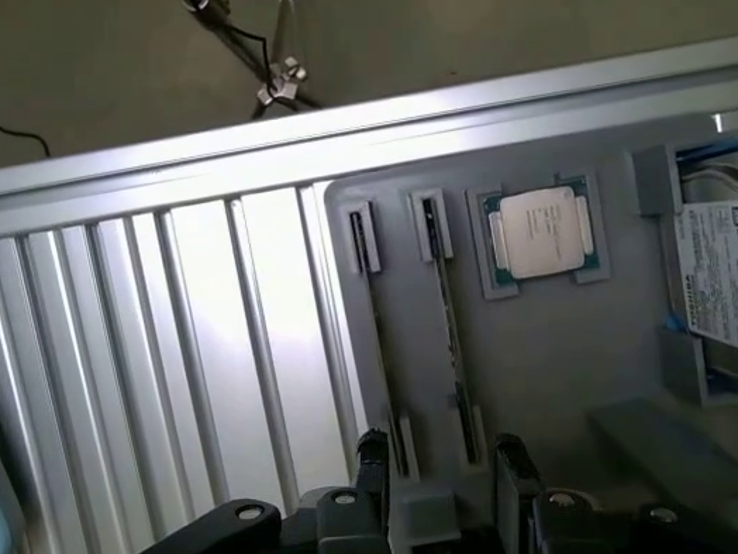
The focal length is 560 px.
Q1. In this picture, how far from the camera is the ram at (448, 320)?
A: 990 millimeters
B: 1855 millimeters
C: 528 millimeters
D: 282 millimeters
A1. D: 282 millimeters

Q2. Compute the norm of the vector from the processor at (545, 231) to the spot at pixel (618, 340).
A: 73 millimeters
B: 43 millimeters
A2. A: 73 millimeters

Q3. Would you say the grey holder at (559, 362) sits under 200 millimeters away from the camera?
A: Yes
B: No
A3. B: No

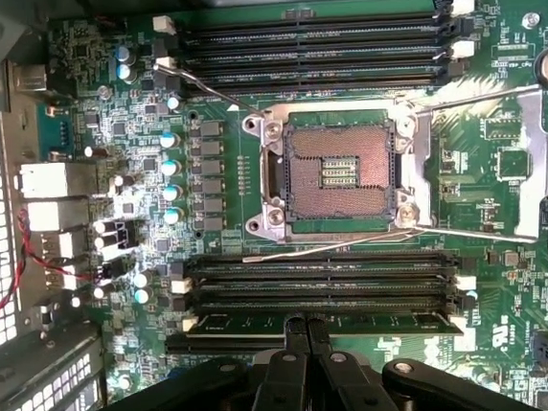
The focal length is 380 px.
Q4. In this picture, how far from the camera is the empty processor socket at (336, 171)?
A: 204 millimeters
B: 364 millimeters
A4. A: 204 millimeters

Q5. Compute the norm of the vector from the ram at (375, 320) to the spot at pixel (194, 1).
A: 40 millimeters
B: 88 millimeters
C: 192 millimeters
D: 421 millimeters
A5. C: 192 millimeters

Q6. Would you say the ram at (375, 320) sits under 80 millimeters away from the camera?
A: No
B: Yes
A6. A: No

